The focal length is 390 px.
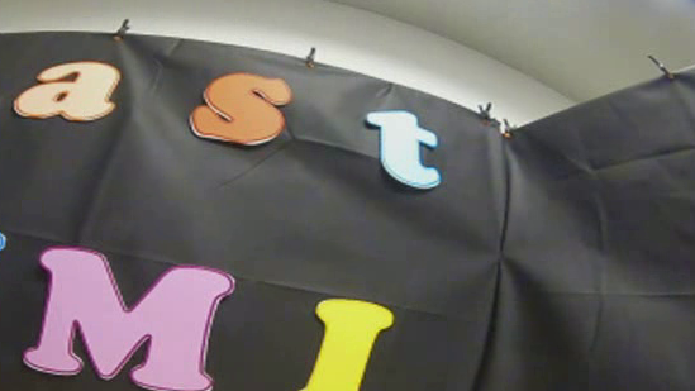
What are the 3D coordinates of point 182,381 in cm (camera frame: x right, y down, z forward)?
(-29.6, 38.2, 57.9)

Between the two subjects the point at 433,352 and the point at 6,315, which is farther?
the point at 433,352

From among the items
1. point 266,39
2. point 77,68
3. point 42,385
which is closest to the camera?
point 42,385

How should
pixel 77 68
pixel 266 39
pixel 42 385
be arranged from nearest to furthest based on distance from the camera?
1. pixel 42 385
2. pixel 77 68
3. pixel 266 39

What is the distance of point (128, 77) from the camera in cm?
74.2

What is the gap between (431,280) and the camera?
2.759 feet

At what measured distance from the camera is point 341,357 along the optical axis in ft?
2.331

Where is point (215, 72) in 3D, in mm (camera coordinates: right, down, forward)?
(-279, -352, 832)

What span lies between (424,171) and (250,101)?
0.440 meters

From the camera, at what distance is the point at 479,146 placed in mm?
1056

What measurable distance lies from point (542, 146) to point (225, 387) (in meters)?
1.122

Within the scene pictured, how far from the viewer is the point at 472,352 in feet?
2.745

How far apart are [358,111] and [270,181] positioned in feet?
1.051

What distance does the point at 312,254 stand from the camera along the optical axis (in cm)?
75.4

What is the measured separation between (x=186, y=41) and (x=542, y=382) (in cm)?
126.8

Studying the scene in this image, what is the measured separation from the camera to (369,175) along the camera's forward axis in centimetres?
86.2

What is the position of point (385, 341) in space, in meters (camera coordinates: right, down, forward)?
(0.090, 0.338, 0.756)

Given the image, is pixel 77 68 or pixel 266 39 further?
pixel 266 39

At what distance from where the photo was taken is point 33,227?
1.856 feet

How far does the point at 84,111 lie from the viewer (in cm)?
67.7

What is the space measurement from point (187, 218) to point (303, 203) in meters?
0.232

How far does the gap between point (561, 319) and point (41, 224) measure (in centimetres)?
116.6

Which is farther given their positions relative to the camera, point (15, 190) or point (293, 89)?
point (293, 89)
